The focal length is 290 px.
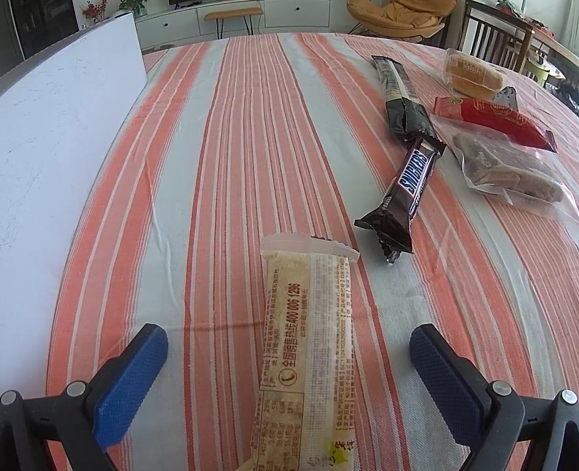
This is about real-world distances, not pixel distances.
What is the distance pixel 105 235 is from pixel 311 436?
148 millimetres

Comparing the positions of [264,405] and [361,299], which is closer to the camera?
[264,405]

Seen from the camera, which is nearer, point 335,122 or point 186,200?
point 186,200

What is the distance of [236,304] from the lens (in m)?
0.12

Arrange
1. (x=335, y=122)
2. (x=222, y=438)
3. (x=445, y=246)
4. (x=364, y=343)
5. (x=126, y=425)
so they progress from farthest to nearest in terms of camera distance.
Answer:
(x=335, y=122), (x=445, y=246), (x=364, y=343), (x=222, y=438), (x=126, y=425)

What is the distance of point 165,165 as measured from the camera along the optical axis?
7.08 inches

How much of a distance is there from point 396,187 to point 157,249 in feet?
0.42

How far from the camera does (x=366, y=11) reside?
1.47 m

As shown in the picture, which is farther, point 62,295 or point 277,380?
point 62,295

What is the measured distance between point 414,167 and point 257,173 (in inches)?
3.67

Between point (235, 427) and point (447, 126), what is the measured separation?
0.901ft

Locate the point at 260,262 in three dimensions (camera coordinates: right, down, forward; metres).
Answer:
(-0.014, 0.012, 0.133)

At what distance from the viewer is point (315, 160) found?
0.589 ft

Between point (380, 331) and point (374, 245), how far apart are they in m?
0.04

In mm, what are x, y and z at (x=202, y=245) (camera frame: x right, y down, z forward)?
(-44, 5, 139)

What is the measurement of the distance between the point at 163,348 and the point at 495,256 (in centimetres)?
17.8

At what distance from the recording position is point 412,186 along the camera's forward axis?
0.14 metres

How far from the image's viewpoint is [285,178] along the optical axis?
16.9 centimetres

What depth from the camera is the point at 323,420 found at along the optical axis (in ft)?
0.26

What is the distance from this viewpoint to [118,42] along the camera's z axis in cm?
19.2

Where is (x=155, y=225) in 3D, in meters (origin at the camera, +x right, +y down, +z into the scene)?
(-0.074, -0.006, 0.146)

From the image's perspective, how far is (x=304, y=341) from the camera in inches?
3.72

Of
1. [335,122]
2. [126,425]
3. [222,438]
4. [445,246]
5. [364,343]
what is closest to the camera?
[126,425]
